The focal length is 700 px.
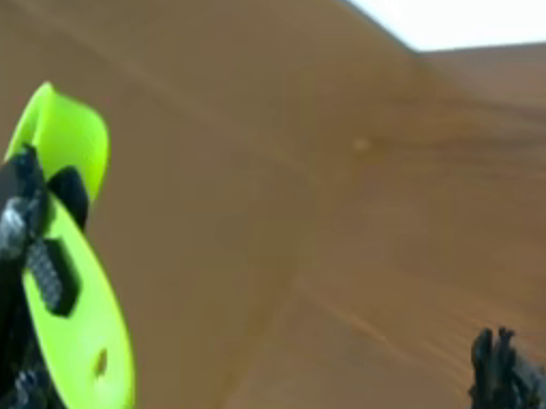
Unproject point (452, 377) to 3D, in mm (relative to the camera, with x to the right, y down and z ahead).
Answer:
(151, 146, 601)

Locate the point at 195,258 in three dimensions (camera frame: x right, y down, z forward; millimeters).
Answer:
(-97, 66, 867)

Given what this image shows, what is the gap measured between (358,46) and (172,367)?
475 mm

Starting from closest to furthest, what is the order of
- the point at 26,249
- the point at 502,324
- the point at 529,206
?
the point at 26,249 → the point at 502,324 → the point at 529,206

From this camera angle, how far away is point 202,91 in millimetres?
834

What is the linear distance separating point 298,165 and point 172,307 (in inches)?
9.42

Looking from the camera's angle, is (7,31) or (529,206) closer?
(529,206)

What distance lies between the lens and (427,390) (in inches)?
24.35

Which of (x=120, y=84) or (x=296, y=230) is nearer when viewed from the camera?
(x=120, y=84)

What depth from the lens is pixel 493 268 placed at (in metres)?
0.62

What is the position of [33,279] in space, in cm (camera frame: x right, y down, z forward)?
(-4.8, 1.5, 13.7)

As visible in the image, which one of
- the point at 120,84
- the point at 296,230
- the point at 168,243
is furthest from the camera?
the point at 296,230

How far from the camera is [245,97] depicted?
0.85 meters

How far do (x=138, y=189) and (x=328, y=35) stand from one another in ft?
1.02

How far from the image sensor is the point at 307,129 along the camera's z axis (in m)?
0.89

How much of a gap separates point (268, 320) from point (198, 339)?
0.09 meters

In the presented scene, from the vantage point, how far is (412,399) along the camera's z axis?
629mm

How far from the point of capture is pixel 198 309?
880mm

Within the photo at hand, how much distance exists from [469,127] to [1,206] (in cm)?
66.6

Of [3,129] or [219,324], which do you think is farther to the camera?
[219,324]

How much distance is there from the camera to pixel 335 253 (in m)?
0.85

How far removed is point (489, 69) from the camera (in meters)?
0.77

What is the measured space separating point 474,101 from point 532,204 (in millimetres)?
185
